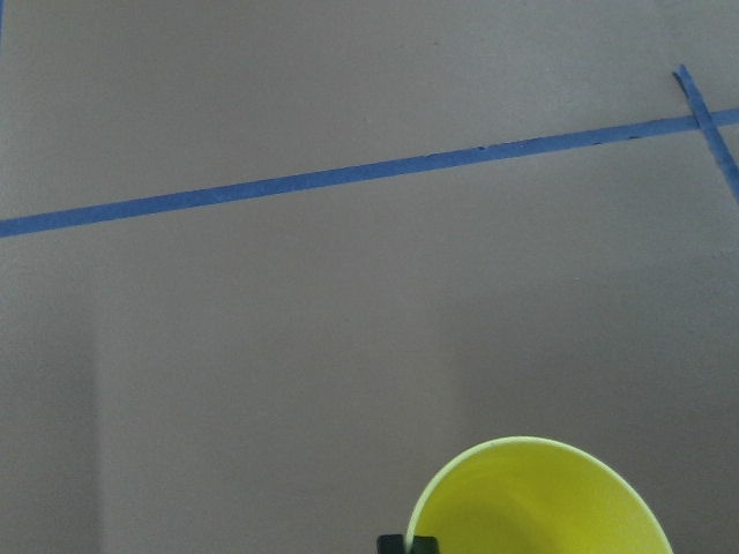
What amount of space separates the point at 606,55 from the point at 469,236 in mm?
155

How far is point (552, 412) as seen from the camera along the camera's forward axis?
250mm

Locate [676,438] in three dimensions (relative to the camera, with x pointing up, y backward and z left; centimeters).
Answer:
(-7.3, -24.8, -14.2)

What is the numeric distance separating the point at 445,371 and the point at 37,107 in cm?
26.6

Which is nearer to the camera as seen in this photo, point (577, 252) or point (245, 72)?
point (577, 252)

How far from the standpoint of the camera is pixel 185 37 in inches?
12.64

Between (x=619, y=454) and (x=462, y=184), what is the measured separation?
154mm

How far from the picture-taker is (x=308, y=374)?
252mm

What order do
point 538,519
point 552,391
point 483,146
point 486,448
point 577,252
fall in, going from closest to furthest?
point 486,448 → point 538,519 → point 552,391 → point 577,252 → point 483,146

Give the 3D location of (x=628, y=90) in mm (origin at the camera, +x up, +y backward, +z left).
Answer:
(113, -319, -154)

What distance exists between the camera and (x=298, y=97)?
1.012 ft

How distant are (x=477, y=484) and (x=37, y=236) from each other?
0.796ft

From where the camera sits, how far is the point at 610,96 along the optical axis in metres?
0.317

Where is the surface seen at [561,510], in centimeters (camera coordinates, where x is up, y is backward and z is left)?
(-8.7, -20.3, -7.3)

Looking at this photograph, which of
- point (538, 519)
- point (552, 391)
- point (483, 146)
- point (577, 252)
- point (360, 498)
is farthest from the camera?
point (483, 146)

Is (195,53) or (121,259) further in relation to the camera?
(195,53)

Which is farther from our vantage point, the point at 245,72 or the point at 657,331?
the point at 245,72

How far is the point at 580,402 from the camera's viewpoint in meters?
0.253

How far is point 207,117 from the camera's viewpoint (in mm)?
301

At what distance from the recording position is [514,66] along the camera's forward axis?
0.323 meters

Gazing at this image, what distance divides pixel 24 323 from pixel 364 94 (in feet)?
0.701

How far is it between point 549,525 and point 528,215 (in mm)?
152

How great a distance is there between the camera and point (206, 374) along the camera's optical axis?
0.821 ft
